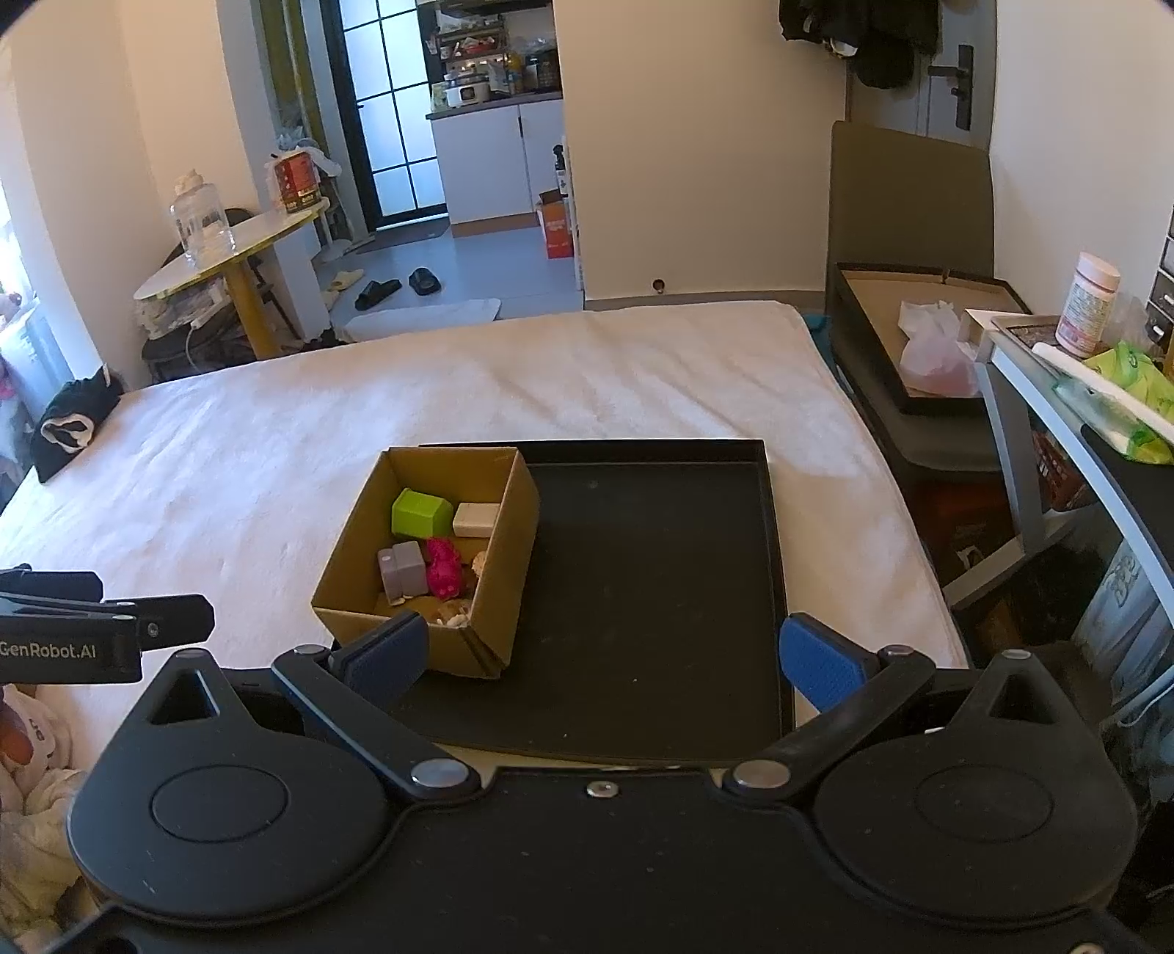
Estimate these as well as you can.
[INFO] nearer the camera, the white charger at <475, 517> or the small cardboard box at <513, 543>: The small cardboard box
[INFO] 3D distance between the white charger at <475, 517> and the pink toy at <444, 567>: 6.8 cm
[INFO] the green block at <420, 511> width (real): 6.1 cm
[INFO] larger camera distance the shallow black tray at <652, 579> or the plastic bag at <932, 344>: The plastic bag
